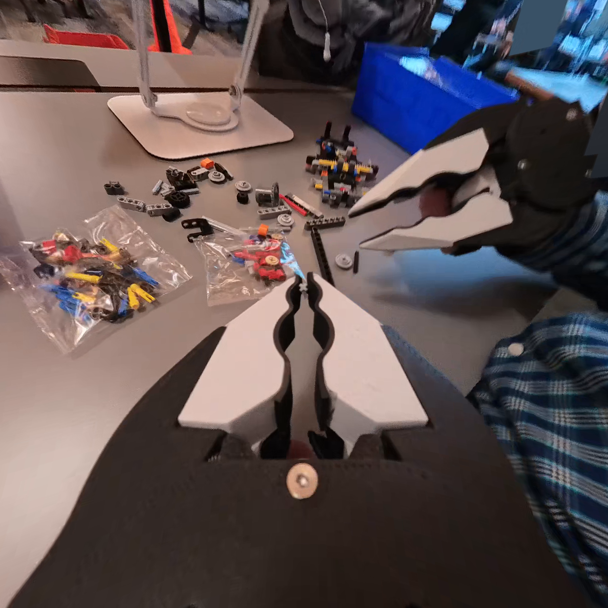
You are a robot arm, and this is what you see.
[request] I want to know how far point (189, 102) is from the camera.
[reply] 38.7 centimetres
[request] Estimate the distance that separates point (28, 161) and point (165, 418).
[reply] 36.0 centimetres
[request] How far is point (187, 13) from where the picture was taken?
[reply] 336.2 centimetres
